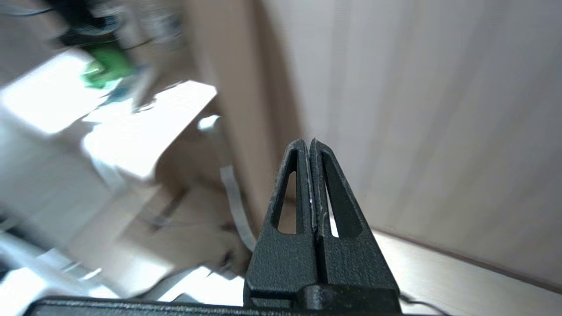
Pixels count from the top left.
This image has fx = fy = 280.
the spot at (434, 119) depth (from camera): 70.0cm
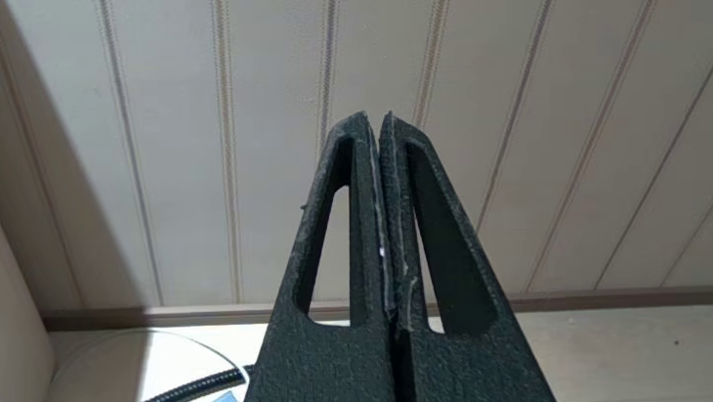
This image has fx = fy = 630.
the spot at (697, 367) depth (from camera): 118.7cm
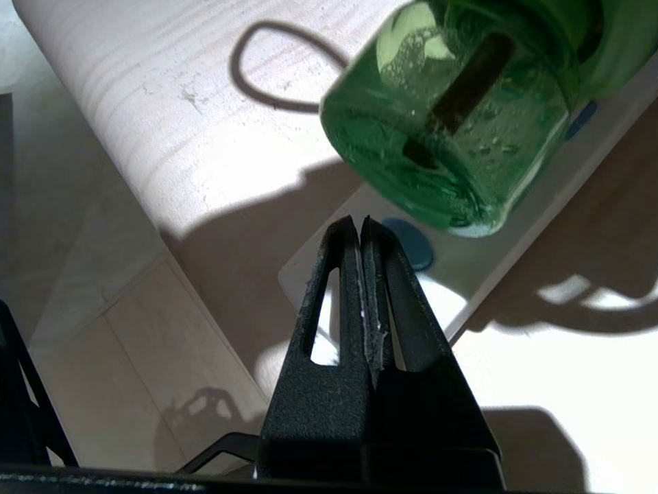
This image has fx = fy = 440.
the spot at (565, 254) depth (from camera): 14.0cm
